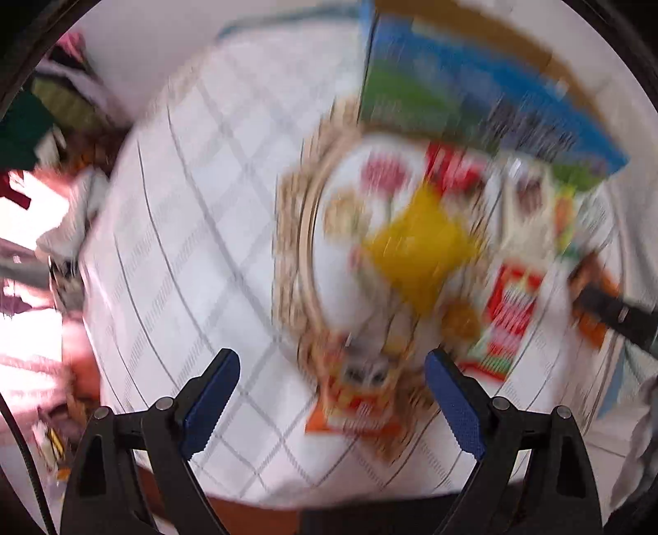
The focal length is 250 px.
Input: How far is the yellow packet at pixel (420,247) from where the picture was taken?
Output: Approximately 0.205 m.
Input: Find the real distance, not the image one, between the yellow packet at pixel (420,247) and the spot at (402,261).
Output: The distance is about 0.020 m.
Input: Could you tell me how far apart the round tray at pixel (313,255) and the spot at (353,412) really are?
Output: They're about 0.140 m apart.
